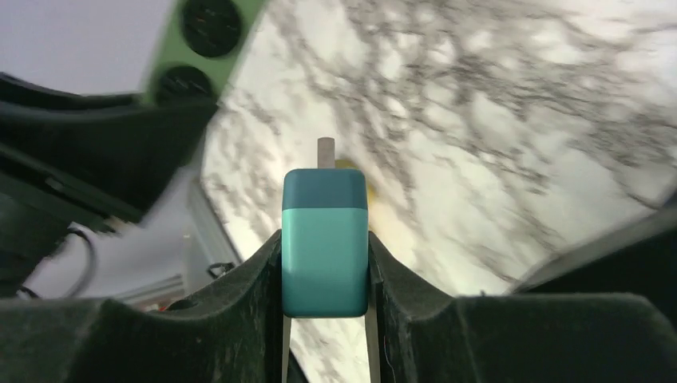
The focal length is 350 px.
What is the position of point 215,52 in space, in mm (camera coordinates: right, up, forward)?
(-76, 86, 210)

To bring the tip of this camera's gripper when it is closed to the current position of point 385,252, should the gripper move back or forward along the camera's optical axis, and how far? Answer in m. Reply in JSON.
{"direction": "back", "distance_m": 0.037}

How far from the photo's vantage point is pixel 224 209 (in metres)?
0.54

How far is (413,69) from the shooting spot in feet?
0.79

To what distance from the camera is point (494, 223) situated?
0.21 metres

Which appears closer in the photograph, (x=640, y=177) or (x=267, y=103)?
(x=640, y=177)

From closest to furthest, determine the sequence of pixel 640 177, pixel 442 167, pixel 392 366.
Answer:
pixel 392 366
pixel 640 177
pixel 442 167

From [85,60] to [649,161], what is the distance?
0.55m

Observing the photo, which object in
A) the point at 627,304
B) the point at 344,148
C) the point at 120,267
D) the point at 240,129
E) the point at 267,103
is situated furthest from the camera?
the point at 120,267

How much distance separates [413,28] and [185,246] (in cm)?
66.8

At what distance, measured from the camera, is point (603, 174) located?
166 mm

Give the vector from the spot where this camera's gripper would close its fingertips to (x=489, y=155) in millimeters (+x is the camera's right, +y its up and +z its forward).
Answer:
(95, 42, 59)

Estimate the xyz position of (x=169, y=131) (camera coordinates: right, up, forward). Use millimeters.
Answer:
(-102, 37, 206)

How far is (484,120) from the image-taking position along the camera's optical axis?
208mm

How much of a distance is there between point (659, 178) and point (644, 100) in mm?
35

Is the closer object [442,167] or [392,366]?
[392,366]

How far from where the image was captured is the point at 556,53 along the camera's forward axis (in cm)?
17.4

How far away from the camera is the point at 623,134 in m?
0.16

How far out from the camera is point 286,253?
0.361 feet

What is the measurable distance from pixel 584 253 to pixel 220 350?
18.7 centimetres

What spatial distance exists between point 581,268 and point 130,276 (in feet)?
2.58

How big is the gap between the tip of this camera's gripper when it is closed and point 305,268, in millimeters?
42

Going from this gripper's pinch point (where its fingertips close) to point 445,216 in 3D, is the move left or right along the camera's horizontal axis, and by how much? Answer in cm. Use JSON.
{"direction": "right", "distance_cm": 7.7}

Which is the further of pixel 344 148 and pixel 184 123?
pixel 344 148

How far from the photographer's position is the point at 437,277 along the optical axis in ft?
0.82

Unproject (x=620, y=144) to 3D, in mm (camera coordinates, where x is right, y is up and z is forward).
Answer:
(131, 23, 160)

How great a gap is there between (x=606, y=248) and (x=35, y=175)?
0.964ft
